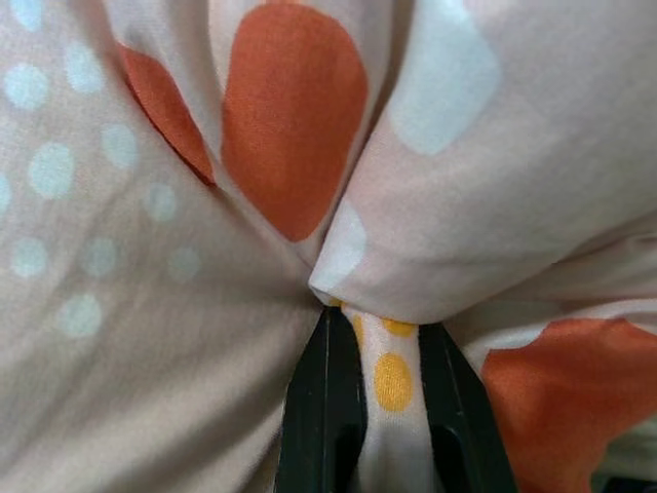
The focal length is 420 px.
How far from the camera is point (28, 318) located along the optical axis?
0.215ft

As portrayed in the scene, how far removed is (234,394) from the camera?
77 mm

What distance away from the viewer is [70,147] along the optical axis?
6.9 centimetres

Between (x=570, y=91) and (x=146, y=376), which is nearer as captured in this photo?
(x=570, y=91)

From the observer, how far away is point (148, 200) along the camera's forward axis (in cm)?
7.1

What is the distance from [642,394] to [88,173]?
0.112 m

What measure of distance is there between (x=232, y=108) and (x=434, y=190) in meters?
0.033

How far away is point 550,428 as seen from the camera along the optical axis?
8.5 cm

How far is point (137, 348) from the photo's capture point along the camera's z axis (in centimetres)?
7.1

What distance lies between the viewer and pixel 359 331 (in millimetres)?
78

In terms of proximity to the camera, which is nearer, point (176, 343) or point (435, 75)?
point (435, 75)

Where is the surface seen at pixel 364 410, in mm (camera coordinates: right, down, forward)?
(6, 28, 69)

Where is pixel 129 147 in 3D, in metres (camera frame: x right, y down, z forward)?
(-0.034, -0.016, 0.070)

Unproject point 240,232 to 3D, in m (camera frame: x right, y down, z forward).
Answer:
(-0.017, -0.001, 0.078)

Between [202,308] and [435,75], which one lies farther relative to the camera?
[202,308]

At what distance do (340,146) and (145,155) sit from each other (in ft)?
0.110

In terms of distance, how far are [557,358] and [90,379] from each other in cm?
8.9

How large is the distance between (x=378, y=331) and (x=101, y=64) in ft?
0.220

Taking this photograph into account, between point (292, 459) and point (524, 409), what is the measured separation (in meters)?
0.049

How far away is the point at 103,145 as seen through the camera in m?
0.070

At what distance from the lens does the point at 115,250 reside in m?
0.069
